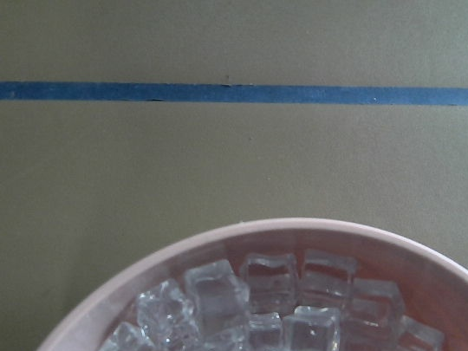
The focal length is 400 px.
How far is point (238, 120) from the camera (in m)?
0.228
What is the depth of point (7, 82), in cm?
22.0
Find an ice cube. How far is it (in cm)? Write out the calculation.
Location: (324, 286)
Edge pixels: (302, 276), (350, 284)
Apparent size = √((350 - 302)² + (284 - 276)²) = 49 px
Real size ≈ 2.2 cm
Distance from the camera = focal length × real size / apparent size = 400 × 2.2 / 49 = 18.0 cm
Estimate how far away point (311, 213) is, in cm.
23.0
